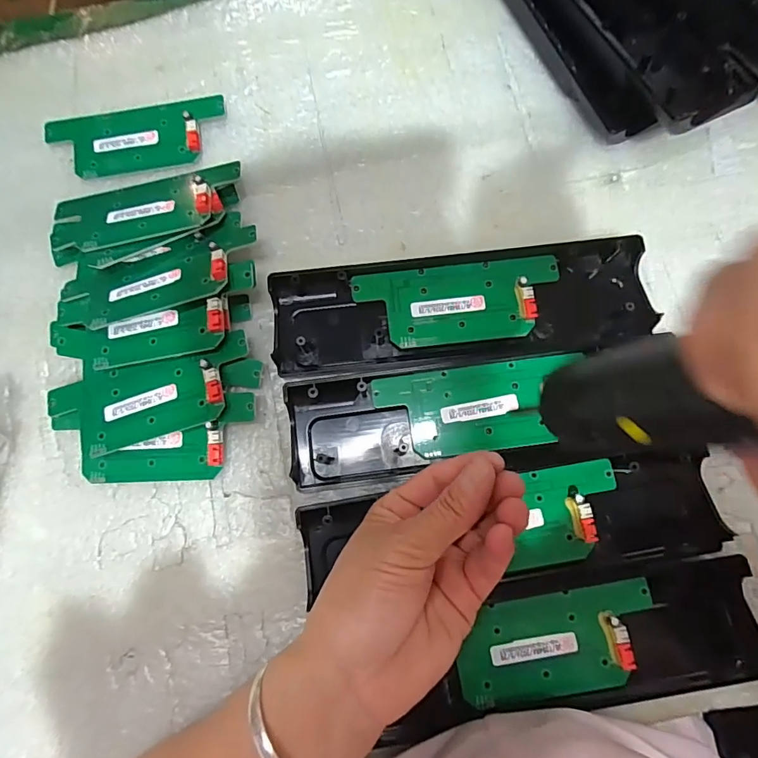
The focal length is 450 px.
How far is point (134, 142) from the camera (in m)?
0.34
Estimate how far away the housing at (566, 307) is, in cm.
29.7
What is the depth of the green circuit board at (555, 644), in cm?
25.5
